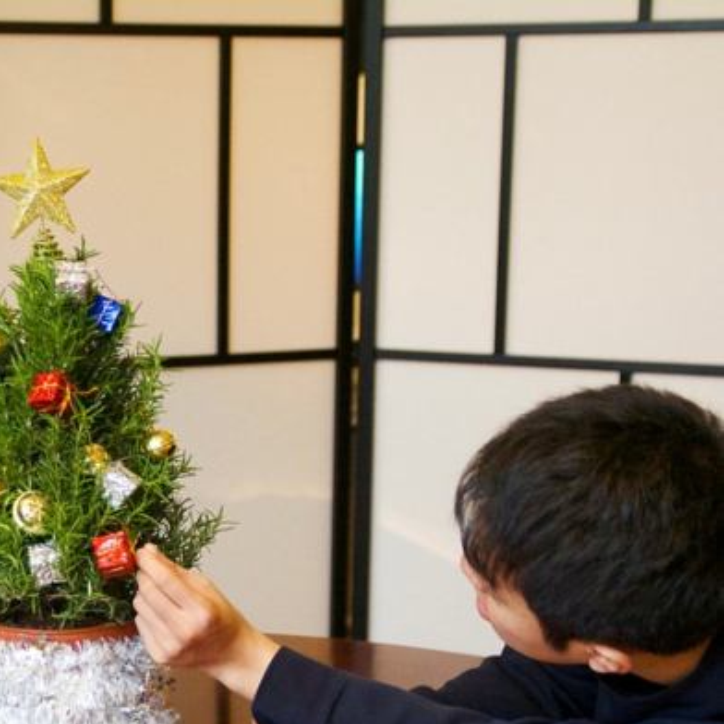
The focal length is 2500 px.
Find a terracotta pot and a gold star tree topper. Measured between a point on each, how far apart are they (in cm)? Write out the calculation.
Terracotta pot: pixel (50, 634), depth ≈ 225.1 cm
Gold star tree topper: pixel (39, 191), depth ≈ 252.4 cm
Offset in the image plane ≈ 43.2 cm
Depth offset = 252.4 - 225.1 = 27.3 cm
Distance = sqrt(offset in the image plane^2 + depth offset^2) = sqrt(43.2^2 + 27.3^2) = 51.1 cm
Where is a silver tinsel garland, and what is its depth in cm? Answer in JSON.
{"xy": [54, 693], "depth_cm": 226.3}
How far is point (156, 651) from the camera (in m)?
2.253
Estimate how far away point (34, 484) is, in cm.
226.4
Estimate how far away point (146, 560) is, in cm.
222.5
